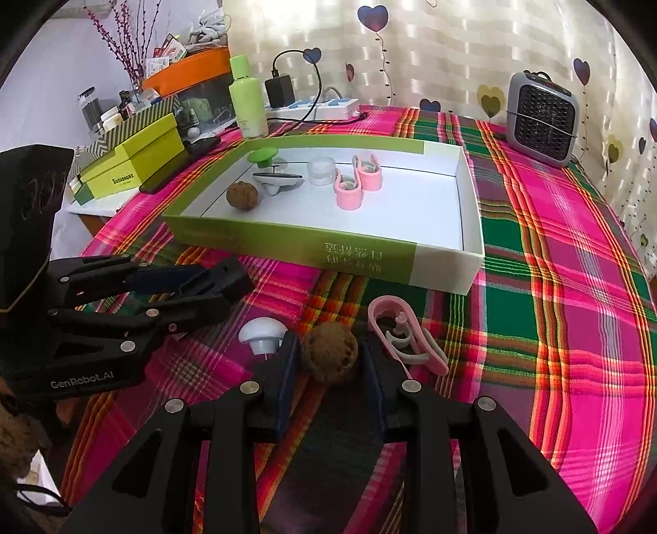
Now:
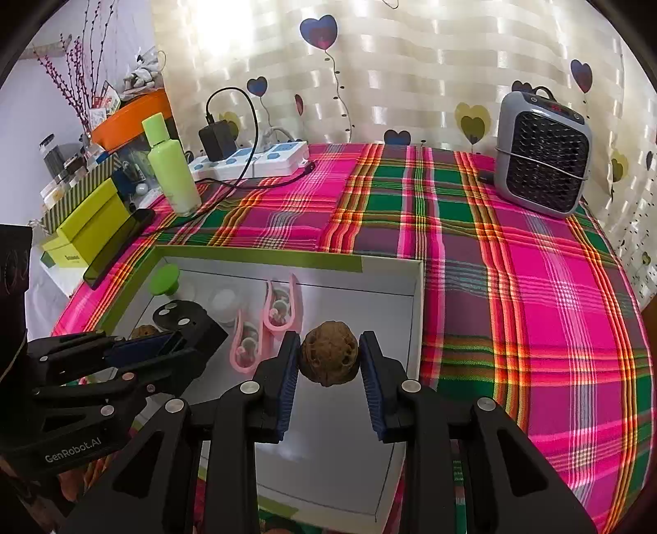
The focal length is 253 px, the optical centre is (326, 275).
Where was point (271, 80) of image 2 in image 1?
[325, 51]
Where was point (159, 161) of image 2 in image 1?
[241, 90]
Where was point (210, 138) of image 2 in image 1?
[275, 87]
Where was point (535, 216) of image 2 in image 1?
[537, 162]
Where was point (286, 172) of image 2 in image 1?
[344, 117]
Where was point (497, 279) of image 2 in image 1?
[510, 182]
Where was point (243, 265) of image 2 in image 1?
[332, 150]
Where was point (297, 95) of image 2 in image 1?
[348, 65]
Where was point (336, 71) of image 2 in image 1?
[383, 49]
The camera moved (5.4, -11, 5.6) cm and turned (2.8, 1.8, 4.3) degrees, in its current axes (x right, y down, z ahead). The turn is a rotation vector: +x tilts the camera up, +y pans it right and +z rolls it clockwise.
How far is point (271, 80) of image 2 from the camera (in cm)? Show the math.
Same point in image 1: (325, 51)
Lens distortion: too large to triangulate
Depth ≈ 36.7 cm
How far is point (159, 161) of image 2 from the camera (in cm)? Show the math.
Same point in image 1: (241, 90)
Lens distortion: too large to triangulate
Depth ≈ 24.6 cm
